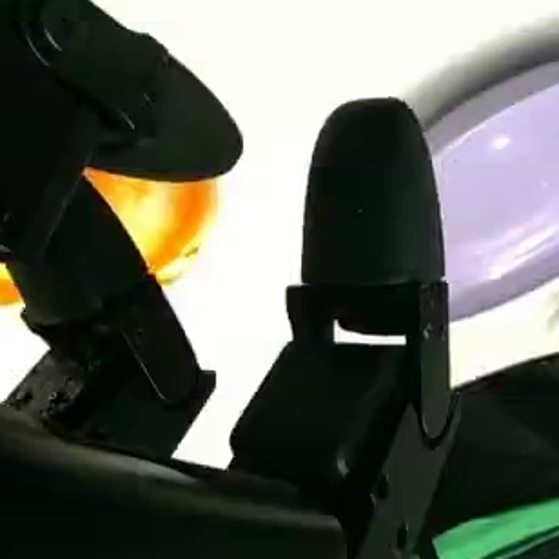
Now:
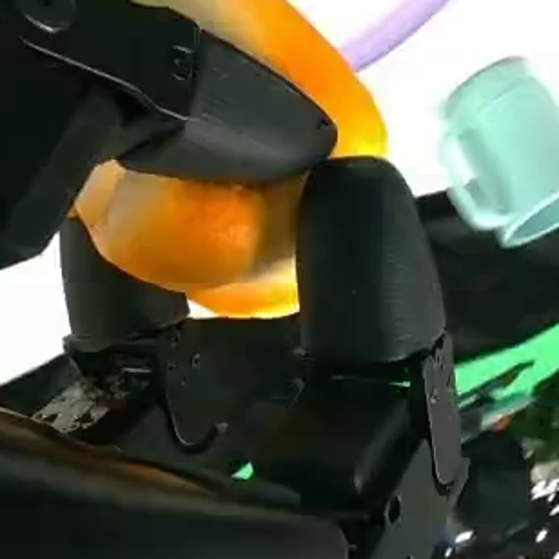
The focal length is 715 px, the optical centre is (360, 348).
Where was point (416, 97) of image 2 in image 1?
out of view
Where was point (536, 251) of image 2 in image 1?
out of view
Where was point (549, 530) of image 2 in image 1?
out of view
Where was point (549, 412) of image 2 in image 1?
out of view
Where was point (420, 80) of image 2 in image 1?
out of view
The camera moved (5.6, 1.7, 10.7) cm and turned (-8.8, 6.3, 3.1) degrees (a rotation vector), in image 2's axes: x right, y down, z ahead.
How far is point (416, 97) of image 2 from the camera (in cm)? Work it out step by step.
Match in image 1: out of view, so can't triangulate
Depth ≈ 42.9 cm
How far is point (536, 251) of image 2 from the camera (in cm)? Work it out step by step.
Match in image 1: out of view, so can't triangulate
Depth ≈ 100.5 cm
